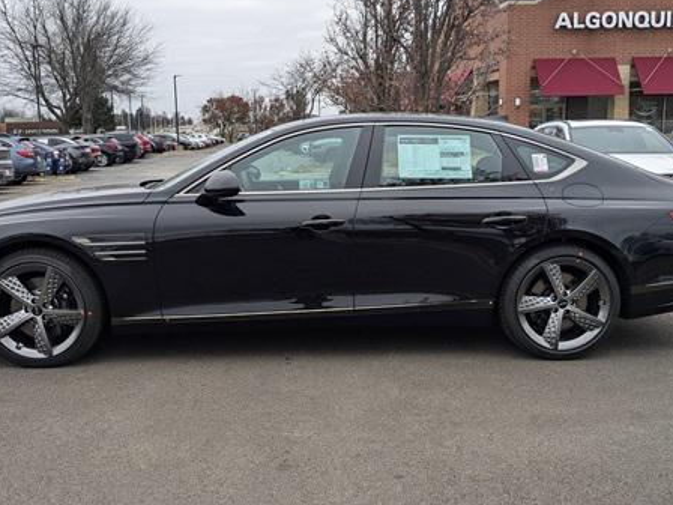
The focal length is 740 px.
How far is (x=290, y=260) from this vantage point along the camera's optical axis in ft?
15.4

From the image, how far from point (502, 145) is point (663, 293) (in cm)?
144

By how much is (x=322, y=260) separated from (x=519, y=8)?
25.0 meters

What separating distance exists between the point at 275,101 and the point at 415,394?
3537cm

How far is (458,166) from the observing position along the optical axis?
4.92 m

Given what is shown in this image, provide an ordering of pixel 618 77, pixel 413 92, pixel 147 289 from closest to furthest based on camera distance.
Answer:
pixel 147 289 → pixel 413 92 → pixel 618 77

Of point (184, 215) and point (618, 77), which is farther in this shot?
point (618, 77)

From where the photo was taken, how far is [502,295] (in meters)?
4.88

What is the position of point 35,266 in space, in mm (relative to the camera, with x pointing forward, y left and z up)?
(4661, 1908, -90)

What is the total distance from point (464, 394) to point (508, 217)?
1.22 metres

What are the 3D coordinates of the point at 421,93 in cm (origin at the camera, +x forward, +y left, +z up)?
(1488, -169, 317)

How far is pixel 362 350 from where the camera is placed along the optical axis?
16.6 feet

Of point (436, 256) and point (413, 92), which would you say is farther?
point (413, 92)

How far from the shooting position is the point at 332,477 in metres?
3.28

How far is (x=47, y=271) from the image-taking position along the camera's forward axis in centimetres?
465

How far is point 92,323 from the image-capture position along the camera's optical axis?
15.4 ft

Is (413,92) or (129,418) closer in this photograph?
(129,418)

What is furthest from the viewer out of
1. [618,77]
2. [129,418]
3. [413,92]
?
[618,77]

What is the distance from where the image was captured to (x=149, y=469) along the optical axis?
3.36 m

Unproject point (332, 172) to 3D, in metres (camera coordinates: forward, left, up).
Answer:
(4.83, 0.03, 0.52)

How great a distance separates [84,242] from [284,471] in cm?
213

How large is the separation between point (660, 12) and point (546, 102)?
5.06 meters

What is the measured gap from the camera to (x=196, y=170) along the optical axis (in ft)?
15.8
